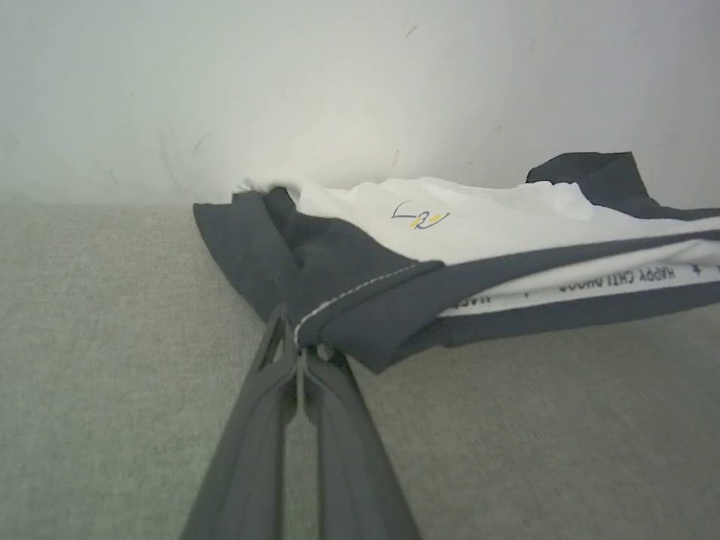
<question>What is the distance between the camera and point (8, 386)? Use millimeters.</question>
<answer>137 millimeters.</answer>
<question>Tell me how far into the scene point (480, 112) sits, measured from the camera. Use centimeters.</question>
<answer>43 centimeters.</answer>
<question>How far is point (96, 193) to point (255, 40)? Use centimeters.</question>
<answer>24 centimeters.</answer>
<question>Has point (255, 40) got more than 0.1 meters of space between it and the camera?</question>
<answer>Yes.</answer>
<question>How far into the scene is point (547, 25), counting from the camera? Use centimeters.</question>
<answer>38 centimeters.</answer>
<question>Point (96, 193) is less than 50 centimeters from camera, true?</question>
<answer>Yes.</answer>
